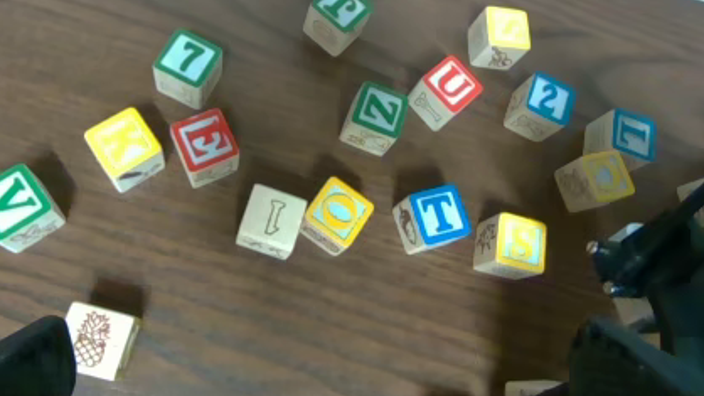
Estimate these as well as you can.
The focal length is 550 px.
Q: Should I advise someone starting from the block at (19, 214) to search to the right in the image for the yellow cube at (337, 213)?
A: yes
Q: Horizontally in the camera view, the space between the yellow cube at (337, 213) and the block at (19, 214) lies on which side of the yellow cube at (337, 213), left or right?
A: left
